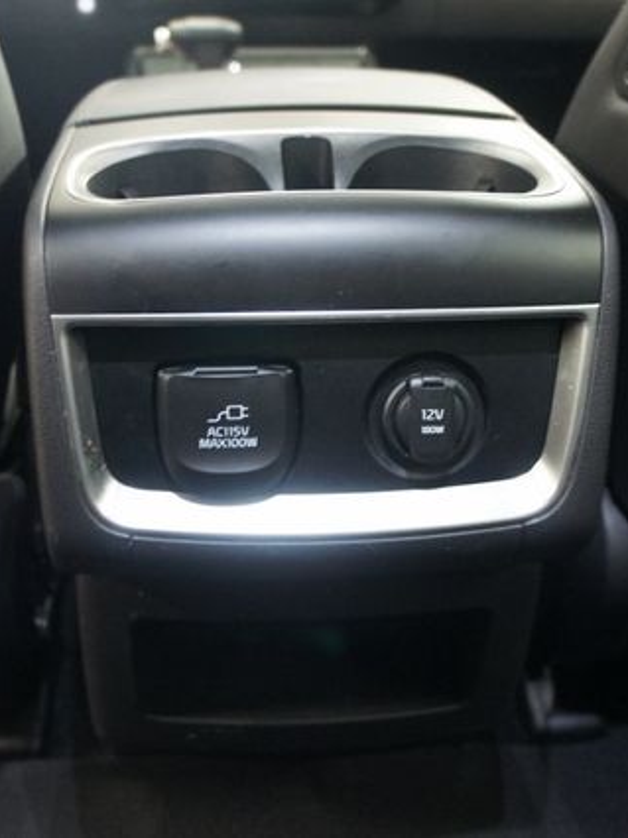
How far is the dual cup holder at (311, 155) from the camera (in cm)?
41.0
